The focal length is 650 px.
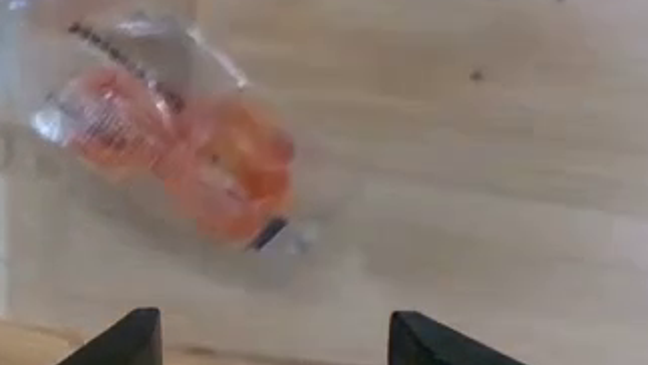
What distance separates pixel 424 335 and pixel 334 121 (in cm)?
4.3

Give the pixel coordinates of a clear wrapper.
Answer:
(171,139)

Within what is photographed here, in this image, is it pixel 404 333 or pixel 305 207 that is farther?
pixel 305 207

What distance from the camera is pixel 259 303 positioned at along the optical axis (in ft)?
0.426

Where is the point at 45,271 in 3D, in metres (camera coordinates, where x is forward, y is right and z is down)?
(0.127, -0.058, 0.018)

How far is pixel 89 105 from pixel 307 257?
0.051 metres

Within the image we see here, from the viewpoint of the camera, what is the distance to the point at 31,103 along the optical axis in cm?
11.8

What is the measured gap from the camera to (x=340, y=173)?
12.4cm

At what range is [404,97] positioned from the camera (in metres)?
0.120

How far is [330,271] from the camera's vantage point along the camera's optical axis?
128 millimetres

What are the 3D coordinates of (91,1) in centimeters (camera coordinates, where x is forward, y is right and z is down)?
(11.4, -4.2, -3.3)

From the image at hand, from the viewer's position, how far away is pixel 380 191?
12.4cm

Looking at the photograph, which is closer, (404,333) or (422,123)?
(404,333)

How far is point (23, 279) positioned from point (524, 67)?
0.105 m

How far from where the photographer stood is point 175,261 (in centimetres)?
12.7

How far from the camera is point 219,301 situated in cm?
13.0
